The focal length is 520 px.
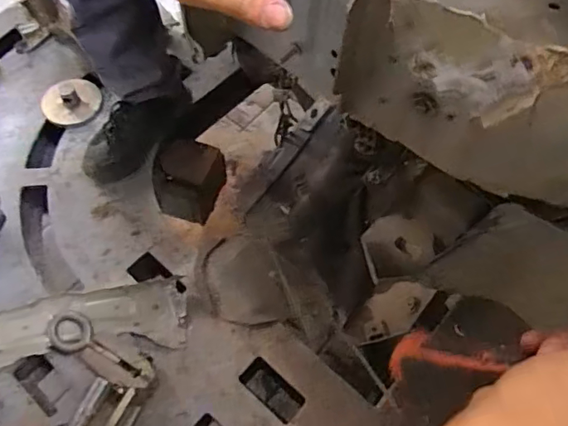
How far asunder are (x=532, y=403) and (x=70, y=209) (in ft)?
3.21

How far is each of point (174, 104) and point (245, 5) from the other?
84.0 centimetres

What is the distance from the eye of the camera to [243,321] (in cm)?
93.2

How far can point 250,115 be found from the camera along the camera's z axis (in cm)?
185.8

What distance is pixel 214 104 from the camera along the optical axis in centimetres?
125.4

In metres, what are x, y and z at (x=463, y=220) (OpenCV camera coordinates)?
(0.236, 0.010, 0.684)

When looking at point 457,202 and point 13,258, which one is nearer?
point 457,202

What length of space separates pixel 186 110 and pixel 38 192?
1.179 feet

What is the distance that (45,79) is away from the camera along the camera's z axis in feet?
3.91

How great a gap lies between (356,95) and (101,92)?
2.820 feet

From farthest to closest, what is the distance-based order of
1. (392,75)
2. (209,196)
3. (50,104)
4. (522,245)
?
(209,196), (50,104), (522,245), (392,75)

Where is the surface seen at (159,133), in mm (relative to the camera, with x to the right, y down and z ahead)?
(-265, -169, 1114)

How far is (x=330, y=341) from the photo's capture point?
36.56 inches

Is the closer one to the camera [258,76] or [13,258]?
[13,258]

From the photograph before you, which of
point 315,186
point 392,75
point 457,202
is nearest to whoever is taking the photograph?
point 392,75

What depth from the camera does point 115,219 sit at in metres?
1.04

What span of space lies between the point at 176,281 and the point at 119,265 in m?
0.12

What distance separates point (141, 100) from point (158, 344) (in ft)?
1.57

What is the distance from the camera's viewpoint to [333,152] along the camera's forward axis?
1.00 metres

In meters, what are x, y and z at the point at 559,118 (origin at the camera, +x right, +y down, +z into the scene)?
(0.183, -0.063, 0.345)

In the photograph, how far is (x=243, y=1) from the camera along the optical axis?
1.101 ft

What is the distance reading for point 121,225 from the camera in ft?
3.38

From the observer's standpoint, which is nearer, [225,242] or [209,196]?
[225,242]
